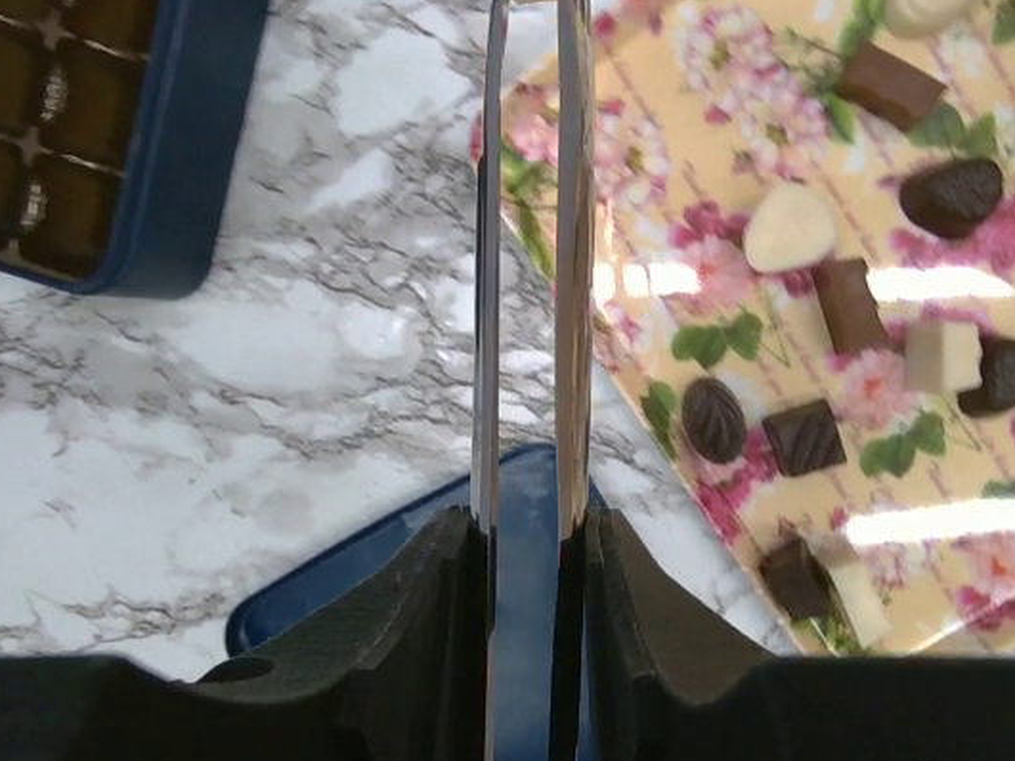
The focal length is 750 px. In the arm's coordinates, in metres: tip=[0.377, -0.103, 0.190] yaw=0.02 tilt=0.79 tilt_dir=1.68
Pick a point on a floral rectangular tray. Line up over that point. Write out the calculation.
Floral rectangular tray: at (989, 534)
Spot straight below the gripper: (586, 439)
Error right in the image ≈ 0.165 m
Error up in the image ≈ -0.037 m
Image right, in the arm's axes = (cos(yaw), sin(yaw)) = (cos(0.02), sin(0.02)) = (1.000, 0.020)
Image up, in the arm's axes = (-sin(yaw), cos(yaw)) = (-0.020, 1.000)
Move = error right * image right + error up * image up = 0.165 * (1.000, 0.020) + (-0.037) * (-0.020, 1.000) = (0.166, -0.034) m
Goal = tip + move = (0.377, -0.103) + (0.166, -0.034) = (0.543, -0.137) m
Length of the move = sqrt(0.166^2 + (-0.034)^2) = 0.169 m
Already lined up (within 0.02 m)? 0.169 >= 0.02, so no
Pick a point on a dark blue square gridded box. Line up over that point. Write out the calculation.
Dark blue square gridded box: at (102, 75)
Spot straight below the gripper: (586, 439)
Error right in the image ≈ -0.194 m
Error up in the image ≈ 0.148 m
Image right, in the arm's axes = (cos(yaw), sin(yaw)) = (cos(0.02), sin(0.02)) = (1.000, 0.020)
Image up, in the arm's axes = (-sin(yaw), cos(yaw)) = (-0.020, 1.000)
Move = error right * image right + error up * image up = -0.194 * (1.000, 0.020) + 0.148 * (-0.020, 1.000) = (-0.197, 0.144) m
Goal = tip + move = (0.377, -0.103) + (-0.197, 0.144) = (0.180, 0.041) m
Length of the move = sqrt((-0.197)^2 + 0.144^2) = 0.244 m
Already lined up (within 0.02 m)? 0.244 >= 0.02, so no
